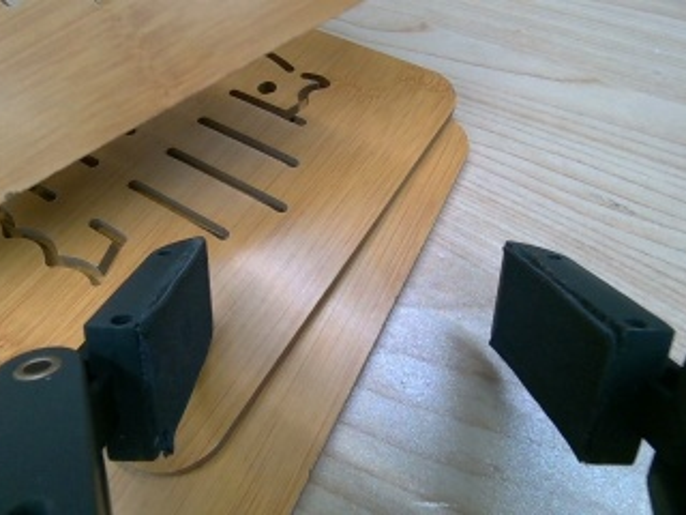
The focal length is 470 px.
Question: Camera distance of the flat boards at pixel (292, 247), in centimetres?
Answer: 11.8 centimetres or so.

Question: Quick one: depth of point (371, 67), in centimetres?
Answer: I'd estimate 15.1 centimetres.

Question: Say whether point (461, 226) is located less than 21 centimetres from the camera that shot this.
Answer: Yes.

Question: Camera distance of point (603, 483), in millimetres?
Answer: Maybe 100 millimetres.

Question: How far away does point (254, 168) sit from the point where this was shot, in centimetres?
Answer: Around 13.1 centimetres.

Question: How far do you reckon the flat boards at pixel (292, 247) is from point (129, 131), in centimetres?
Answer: Estimated: 6.5 centimetres.

